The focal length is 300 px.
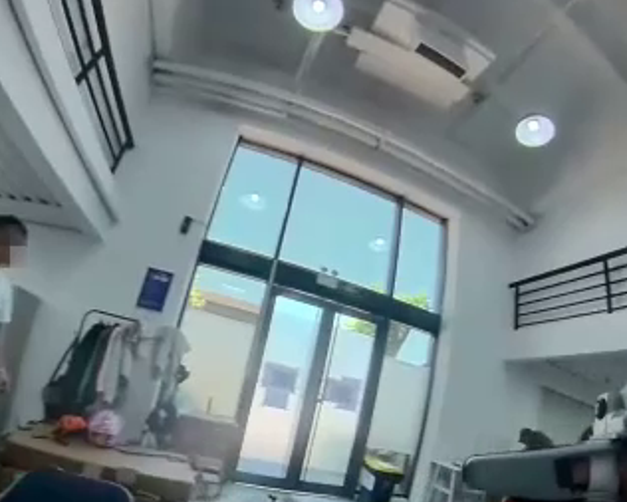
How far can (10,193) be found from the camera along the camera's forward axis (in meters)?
2.554

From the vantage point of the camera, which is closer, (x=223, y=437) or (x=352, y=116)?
(x=223, y=437)

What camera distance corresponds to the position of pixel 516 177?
522.7 cm

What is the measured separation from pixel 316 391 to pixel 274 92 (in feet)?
12.309

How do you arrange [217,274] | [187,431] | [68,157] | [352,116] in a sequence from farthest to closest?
[352,116] → [217,274] → [187,431] → [68,157]

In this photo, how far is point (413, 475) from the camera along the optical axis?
3.147m

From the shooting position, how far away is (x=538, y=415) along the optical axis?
159.69 inches

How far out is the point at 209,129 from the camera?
3.914 m

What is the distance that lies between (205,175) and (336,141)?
1.914 m

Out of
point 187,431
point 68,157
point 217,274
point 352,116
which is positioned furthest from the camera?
point 352,116

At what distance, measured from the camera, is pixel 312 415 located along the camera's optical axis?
311.1cm

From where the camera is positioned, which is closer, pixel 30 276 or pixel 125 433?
pixel 125 433

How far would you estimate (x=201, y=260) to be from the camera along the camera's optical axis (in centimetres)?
335.0

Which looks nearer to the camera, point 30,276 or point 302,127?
point 30,276

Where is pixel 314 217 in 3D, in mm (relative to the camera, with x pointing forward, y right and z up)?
(4167, 16, 452)

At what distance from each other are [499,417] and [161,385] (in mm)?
4599

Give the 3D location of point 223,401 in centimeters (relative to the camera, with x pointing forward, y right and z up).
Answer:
(282.2, -96.0, -158.5)

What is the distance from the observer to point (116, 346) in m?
2.101

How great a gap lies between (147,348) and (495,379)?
4629mm

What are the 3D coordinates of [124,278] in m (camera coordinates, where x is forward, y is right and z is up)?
(2.766, -1.940, -0.189)

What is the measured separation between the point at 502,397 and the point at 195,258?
468.8 centimetres

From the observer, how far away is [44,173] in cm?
181.9

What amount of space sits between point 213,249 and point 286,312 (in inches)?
45.17
